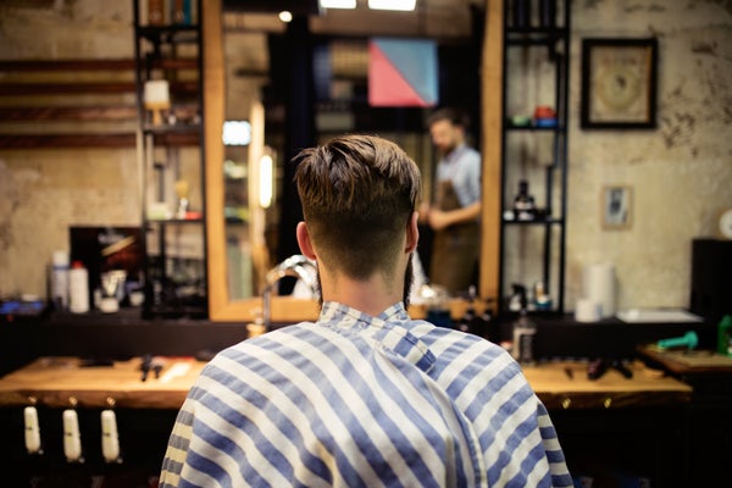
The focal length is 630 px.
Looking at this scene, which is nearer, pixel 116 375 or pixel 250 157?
pixel 116 375

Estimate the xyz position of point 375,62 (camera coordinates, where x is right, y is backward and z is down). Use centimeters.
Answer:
(5, -347, -100)

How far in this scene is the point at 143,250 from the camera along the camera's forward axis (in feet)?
10.1

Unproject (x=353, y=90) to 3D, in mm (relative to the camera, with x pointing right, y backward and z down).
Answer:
(-72, -3553, -863)

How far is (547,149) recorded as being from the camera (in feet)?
11.0

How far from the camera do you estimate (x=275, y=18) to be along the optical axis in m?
3.29

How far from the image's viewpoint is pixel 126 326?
313cm

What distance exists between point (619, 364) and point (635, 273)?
0.65 m

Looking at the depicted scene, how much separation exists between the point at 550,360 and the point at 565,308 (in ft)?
1.36

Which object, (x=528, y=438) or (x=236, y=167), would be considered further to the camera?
(x=236, y=167)

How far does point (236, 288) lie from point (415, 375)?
2385mm

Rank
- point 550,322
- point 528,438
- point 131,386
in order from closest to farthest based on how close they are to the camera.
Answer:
point 528,438, point 131,386, point 550,322

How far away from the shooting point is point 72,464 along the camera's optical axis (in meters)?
3.03

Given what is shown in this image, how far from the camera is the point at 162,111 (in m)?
3.15

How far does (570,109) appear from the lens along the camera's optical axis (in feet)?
10.9

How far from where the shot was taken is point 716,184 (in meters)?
3.37

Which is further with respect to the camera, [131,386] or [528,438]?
[131,386]

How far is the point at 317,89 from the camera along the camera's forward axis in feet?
11.9

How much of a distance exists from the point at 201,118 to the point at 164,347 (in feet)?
3.76

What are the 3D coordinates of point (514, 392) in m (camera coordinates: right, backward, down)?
(0.26, -1.09, 0.26)

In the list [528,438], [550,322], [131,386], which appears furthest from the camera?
[550,322]

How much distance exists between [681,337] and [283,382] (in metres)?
2.77

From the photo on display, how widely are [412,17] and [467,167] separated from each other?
86 cm
